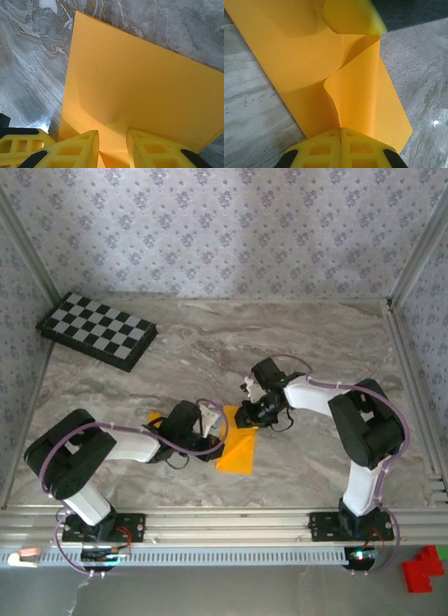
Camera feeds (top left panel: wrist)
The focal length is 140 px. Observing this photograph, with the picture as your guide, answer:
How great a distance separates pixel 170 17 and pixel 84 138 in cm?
7.6

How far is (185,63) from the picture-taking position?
0.062 m

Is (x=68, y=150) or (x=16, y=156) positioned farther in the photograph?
(x=16, y=156)

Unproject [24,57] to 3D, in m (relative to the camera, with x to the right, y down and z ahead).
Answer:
(-0.092, -0.028, 0.141)

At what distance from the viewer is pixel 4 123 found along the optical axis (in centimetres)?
16.5

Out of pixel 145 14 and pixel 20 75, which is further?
pixel 20 75

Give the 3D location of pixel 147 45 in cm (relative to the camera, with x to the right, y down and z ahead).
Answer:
(1.8, -2.0, 6.9)

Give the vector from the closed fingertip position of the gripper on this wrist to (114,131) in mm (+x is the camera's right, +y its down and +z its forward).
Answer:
(0, -1, 5)

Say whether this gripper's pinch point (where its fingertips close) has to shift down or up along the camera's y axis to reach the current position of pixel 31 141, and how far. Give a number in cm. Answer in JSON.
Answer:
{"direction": "down", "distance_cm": 1.8}

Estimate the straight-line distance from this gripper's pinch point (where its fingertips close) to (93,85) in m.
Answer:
0.037

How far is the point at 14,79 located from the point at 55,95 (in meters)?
0.080

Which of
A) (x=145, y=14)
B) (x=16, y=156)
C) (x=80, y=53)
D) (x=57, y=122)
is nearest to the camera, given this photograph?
(x=145, y=14)

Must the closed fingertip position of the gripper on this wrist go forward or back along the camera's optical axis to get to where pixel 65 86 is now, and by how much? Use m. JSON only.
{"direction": "forward", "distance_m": 0.021}

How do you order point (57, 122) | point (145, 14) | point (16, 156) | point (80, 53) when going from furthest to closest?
point (57, 122), point (16, 156), point (80, 53), point (145, 14)

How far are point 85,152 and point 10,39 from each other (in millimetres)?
150

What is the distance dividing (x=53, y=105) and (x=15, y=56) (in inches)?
2.86

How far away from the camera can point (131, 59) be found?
2.98 inches

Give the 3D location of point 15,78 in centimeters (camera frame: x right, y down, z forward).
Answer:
(-11.9, -0.7, 16.7)

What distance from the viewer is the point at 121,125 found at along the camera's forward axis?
0.305 ft

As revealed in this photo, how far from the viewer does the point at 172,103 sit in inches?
2.74

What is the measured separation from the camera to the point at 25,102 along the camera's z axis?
0.558ft

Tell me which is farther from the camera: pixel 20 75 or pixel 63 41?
pixel 20 75

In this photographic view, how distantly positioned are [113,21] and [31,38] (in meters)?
0.089

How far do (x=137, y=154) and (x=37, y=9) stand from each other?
0.125m

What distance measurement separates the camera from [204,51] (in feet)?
0.190

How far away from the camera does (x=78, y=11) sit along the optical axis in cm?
8.7

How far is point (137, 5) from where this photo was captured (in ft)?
0.221
